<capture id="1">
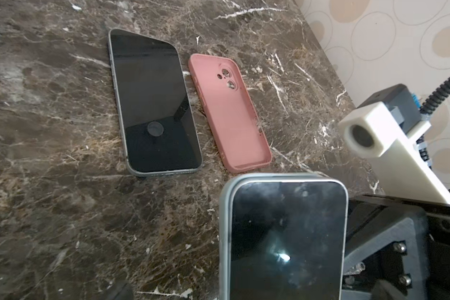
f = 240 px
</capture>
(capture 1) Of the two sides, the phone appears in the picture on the left.
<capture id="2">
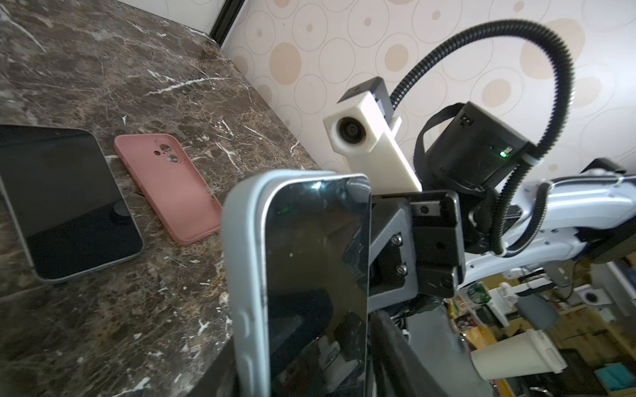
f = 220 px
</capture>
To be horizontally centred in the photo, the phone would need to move right.
